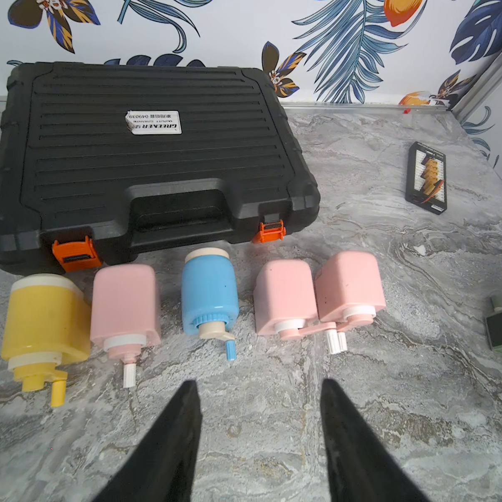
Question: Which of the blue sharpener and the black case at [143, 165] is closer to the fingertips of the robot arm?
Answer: The blue sharpener.

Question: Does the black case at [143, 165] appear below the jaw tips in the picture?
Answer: No.

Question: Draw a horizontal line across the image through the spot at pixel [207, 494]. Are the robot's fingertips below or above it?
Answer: Above.

